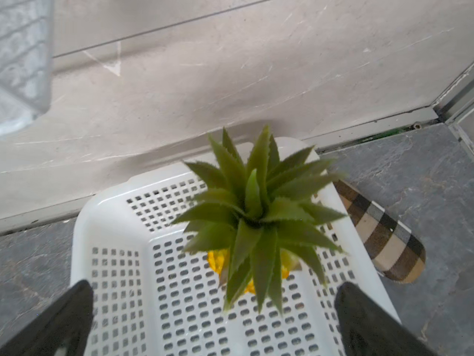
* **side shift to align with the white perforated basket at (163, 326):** 0.068 metres to the left.
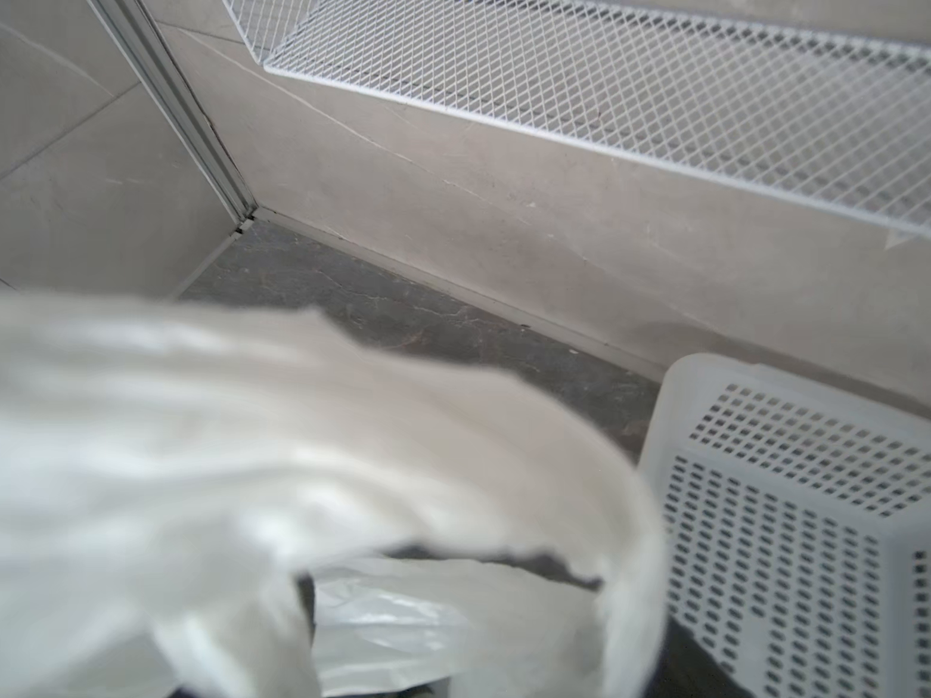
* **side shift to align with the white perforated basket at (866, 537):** 0.351 metres to the right.
